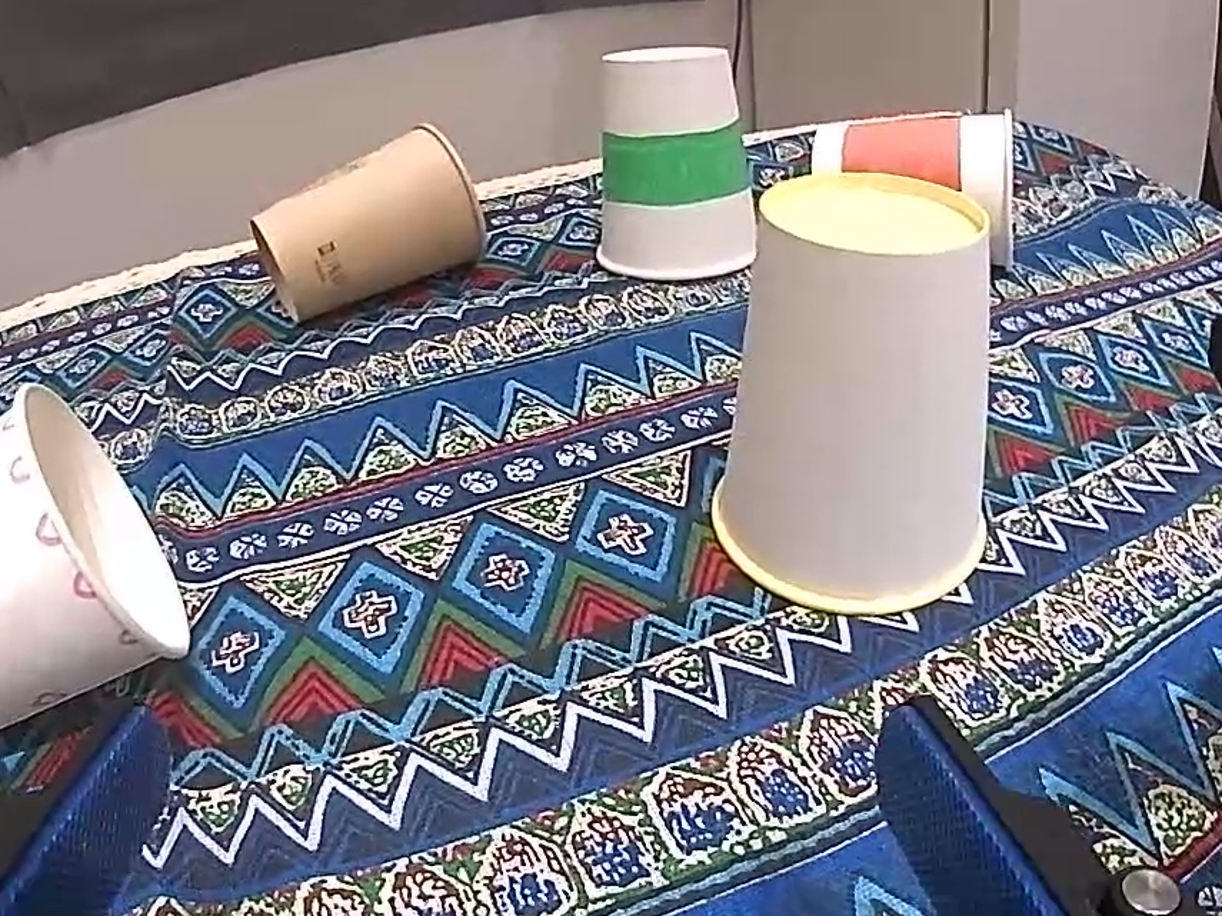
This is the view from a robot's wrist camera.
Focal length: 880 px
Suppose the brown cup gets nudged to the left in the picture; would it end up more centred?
No
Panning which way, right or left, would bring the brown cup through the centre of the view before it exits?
Left
